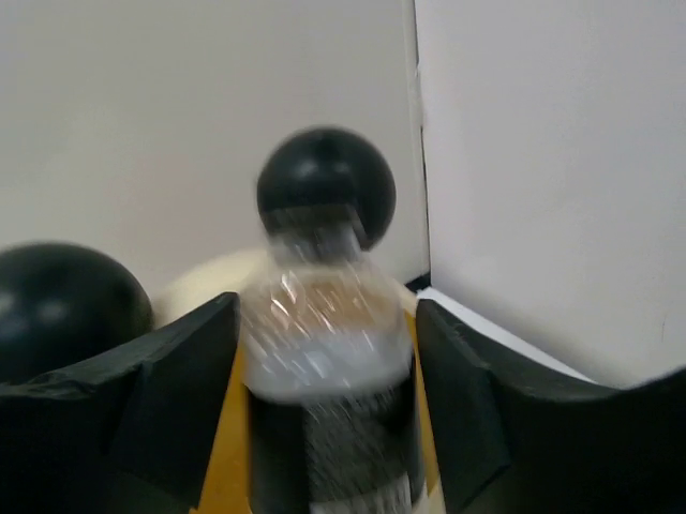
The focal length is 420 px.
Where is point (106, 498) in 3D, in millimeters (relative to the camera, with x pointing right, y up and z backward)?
(-42, -42, -74)

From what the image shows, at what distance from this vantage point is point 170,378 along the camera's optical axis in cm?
9.5

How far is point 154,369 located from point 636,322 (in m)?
0.521

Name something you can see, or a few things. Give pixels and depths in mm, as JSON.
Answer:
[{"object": "black-labelled bottle", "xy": [327, 369], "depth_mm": 116}]

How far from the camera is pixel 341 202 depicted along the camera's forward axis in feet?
0.673

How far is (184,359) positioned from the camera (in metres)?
0.102

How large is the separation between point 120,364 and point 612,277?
508mm

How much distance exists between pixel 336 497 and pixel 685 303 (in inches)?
17.61

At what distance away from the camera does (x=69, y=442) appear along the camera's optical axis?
0.060 meters

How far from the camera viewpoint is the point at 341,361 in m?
0.117

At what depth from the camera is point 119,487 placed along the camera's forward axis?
76mm

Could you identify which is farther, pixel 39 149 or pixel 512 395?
pixel 39 149

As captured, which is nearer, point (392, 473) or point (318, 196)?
point (392, 473)

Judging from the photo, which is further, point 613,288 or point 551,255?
point 551,255

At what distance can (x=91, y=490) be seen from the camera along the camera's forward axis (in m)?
0.070

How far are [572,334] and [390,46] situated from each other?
0.437 metres

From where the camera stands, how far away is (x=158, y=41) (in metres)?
0.391

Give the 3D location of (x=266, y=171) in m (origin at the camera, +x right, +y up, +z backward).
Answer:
(-0.039, 0.045, -0.214)
